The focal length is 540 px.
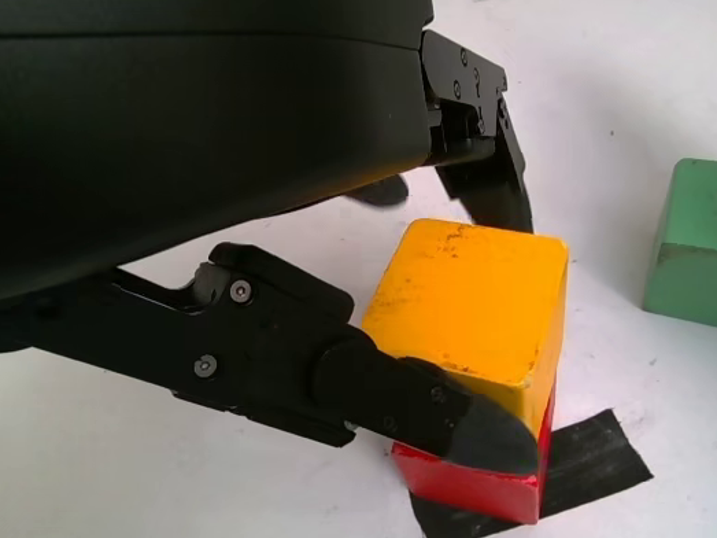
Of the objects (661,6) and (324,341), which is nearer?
(324,341)

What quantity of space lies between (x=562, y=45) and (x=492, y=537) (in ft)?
1.004

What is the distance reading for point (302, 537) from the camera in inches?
8.37

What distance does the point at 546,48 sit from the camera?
0.355 m

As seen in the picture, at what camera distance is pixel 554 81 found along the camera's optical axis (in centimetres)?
33.5

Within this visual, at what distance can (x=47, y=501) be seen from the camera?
0.250m

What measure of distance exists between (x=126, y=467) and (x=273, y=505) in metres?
0.077

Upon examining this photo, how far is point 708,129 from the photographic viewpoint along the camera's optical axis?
28.6 cm

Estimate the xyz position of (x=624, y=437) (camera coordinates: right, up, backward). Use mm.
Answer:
(106, -67, -208)

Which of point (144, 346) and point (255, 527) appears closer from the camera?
point (144, 346)

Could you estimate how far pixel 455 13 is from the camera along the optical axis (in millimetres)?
403

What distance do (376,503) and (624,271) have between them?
15.6 centimetres

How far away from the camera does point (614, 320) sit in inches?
9.35

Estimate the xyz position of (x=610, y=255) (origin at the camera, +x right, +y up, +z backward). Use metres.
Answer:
(0.123, 0.006, -0.257)

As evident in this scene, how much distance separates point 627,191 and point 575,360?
0.338 ft

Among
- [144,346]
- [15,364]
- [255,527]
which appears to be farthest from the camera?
[15,364]

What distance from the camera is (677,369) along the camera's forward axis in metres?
0.218

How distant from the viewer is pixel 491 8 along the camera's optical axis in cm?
39.4

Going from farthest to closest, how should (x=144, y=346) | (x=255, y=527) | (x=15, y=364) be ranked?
1. (x=15, y=364)
2. (x=255, y=527)
3. (x=144, y=346)

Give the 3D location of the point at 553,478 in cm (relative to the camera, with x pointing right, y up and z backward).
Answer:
(7.7, -8.2, -20.6)

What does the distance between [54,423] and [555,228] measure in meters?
0.273

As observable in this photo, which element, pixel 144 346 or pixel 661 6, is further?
pixel 661 6

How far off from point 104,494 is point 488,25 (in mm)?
373
